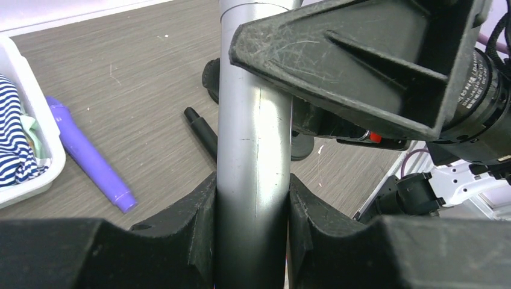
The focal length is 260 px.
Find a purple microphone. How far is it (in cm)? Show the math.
Location: (90, 156)
Edges: (76, 162), (95, 148)
Apparent size = sqrt((95 - 76)^2 + (162 - 148)^2) = 24 px
Physical size ≈ 3.5 cm
Depth = focal length * physical size / apparent size = 260 * 3.5 / 24 = 37.9 cm
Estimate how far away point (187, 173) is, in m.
0.480
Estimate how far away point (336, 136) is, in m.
0.157
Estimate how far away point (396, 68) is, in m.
0.100
